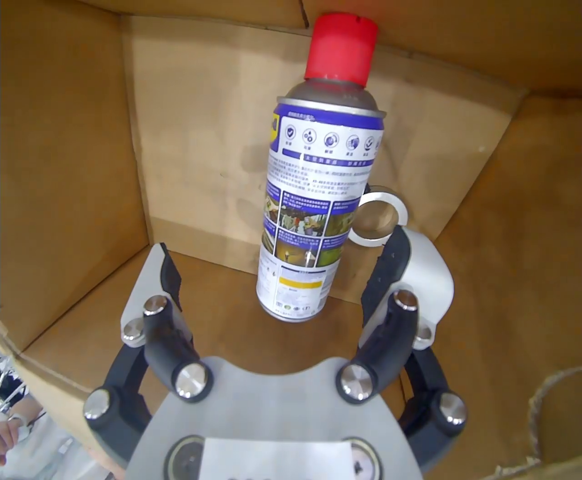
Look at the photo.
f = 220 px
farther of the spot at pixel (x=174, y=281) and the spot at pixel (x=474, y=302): The spot at pixel (x=474, y=302).
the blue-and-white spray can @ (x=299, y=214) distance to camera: 12.4 centimetres.
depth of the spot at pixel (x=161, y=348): 6.3 centimetres.
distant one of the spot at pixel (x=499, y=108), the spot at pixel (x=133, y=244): The spot at pixel (x=133, y=244).
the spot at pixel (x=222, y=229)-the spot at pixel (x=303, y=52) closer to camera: The spot at pixel (x=303, y=52).
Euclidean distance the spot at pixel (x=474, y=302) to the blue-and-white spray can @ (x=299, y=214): 12.6 centimetres.
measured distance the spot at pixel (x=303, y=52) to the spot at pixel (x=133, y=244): 24.0 centimetres.
